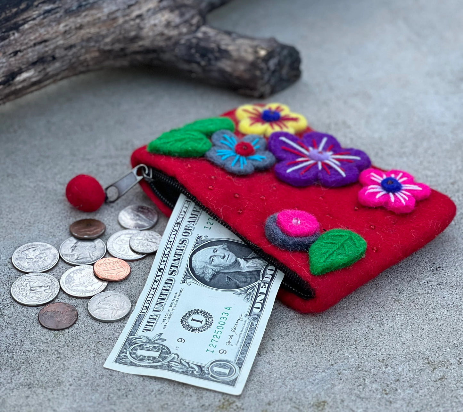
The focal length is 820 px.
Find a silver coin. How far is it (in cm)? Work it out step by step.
Pixel: (35, 289)
Endpoints: (11, 292), (59, 286)
Size in the image = sqrt((59 - 11)^2 + (292 - 286)^2) = 48 px
Real size ≈ 2.3 cm
Depth = focal length * real size / size in the image = 820 * 2.3 / 48 = 39.3 cm
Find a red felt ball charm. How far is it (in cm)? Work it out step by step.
Pixel: (85, 193)
Endpoints: (69, 182), (102, 204)
Size in the image = sqrt((102 - 69)^2 + (204 - 182)^2) = 40 px
Real size ≈ 2.1 cm
Depth = focal length * real size / size in the image = 820 * 2.1 / 40 = 43.0 cm
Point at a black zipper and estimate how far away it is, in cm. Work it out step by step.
Pixel: (170, 197)
Endpoints: (143, 173), (314, 296)
Size in the image = sqrt((314 - 143)^2 + (296 - 173)^2) = 211 px
Real size ≈ 11.1 cm
Depth = focal length * real size / size in the image = 820 * 11.1 / 211 = 43.1 cm
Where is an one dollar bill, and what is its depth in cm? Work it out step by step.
Pixel: (198, 307)
Endpoints: (176, 379), (223, 228)
Size in the image = sqrt((223 - 176)^2 + (379 - 228)^2) = 158 px
Real size ≈ 7.5 cm
Depth = focal length * real size / size in the image = 820 * 7.5 / 158 = 38.9 cm
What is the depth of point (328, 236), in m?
0.392
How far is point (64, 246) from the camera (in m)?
0.421
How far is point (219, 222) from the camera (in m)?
0.415
